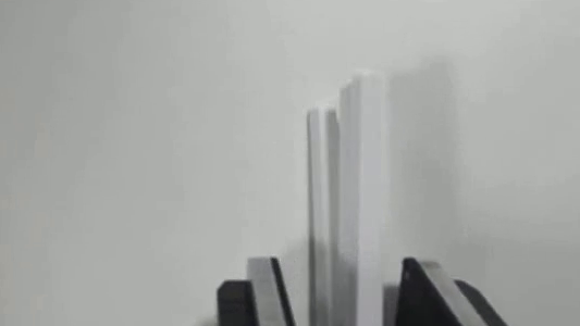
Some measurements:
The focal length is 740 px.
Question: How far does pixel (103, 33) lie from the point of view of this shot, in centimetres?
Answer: 17.9 centimetres

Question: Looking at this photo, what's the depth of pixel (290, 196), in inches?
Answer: 7.0 inches

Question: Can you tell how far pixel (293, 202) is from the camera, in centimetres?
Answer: 17.6 centimetres

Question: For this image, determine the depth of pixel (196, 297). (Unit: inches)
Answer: 6.7 inches

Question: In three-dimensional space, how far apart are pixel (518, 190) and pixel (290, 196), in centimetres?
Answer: 5.3 centimetres

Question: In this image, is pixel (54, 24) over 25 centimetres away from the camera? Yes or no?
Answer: No

